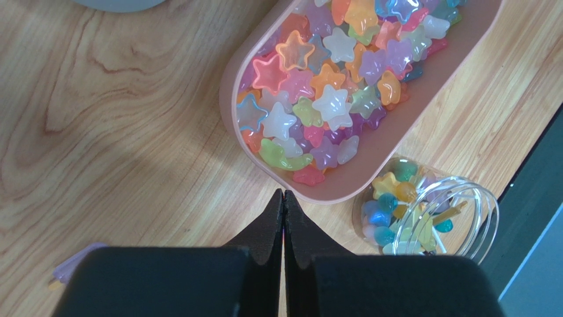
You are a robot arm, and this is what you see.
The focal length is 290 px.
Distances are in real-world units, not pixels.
The distance of the spot at (517, 19) from the spot at (91, 163) is about 34.2cm.
Out of the spot at (546, 144) and the spot at (52, 219), the one further from the camera is the spot at (546, 144).
From the lens, the spot at (516, 152) is about 30.3cm away.
The scene depth at the spot at (157, 235) is 17.4cm.
